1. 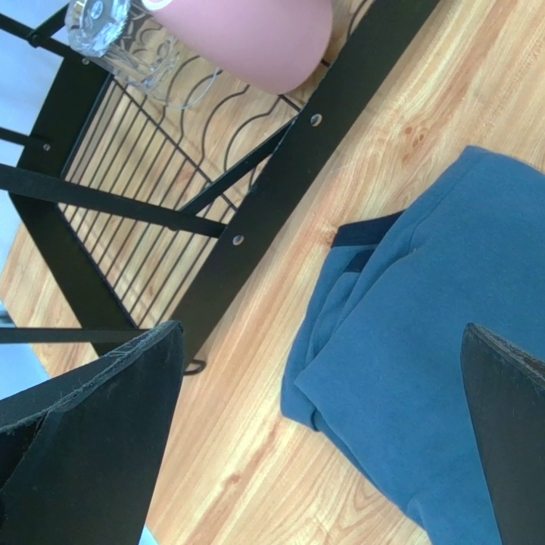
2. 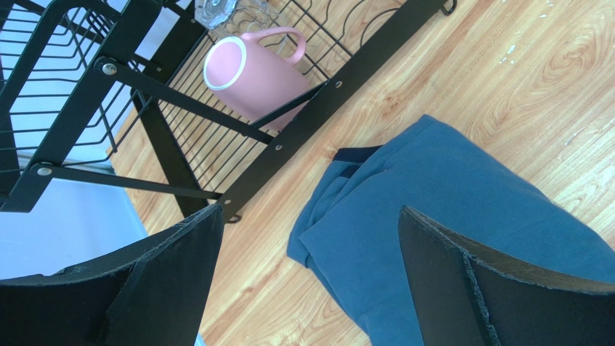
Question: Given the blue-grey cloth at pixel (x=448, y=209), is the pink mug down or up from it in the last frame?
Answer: up

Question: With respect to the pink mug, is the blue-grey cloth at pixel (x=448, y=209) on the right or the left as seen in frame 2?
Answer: right

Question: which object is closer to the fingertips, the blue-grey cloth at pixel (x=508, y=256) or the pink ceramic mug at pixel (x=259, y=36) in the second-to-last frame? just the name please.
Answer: the blue-grey cloth

